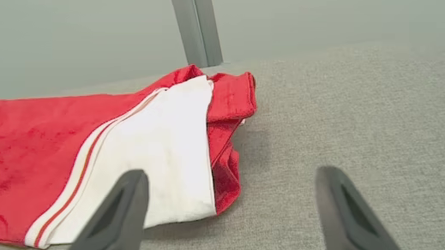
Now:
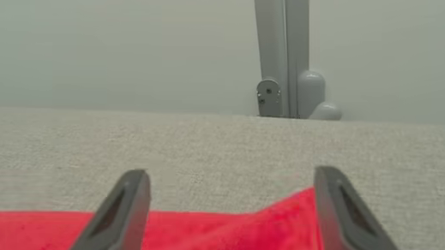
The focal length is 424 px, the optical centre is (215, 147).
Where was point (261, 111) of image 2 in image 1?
hidden
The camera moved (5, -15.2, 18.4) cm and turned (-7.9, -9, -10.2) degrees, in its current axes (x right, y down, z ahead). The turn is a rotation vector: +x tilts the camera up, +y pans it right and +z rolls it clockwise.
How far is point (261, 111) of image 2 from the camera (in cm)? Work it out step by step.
In image 1: hidden, so can't triangulate
Estimated depth ~ 66.2 cm
